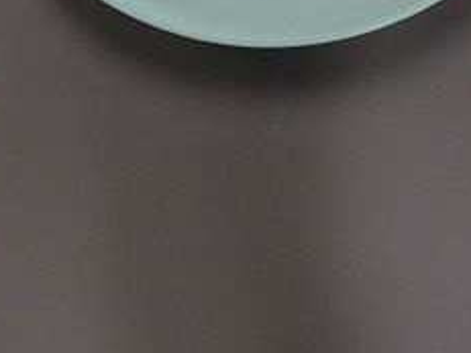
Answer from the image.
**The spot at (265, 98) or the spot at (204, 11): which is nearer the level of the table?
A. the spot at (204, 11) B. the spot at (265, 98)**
B. the spot at (265, 98)

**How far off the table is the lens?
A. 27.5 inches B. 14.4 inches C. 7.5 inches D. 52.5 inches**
B. 14.4 inches

